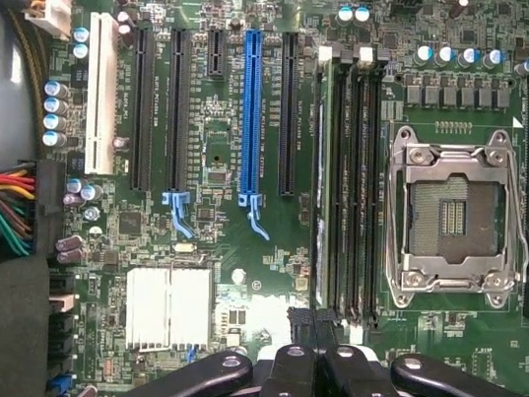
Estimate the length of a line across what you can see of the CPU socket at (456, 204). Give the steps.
Actual span ≈ 8.3 cm
Edge pixels: (456, 145), (456, 292)
Span in pixels = 292 - 145 = 147 px
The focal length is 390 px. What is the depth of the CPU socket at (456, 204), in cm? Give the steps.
Depth = focal length · actual span / span in pixels = 390 · 8.3 / 147 = 22.0 cm
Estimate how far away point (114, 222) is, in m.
0.22
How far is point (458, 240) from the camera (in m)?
0.22
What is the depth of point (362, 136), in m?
0.22
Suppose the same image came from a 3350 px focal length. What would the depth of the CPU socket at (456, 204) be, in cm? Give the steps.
Depth = focal length · actual span / span in pixels = 3350 · 8.3 / 147 = 189.1 cm
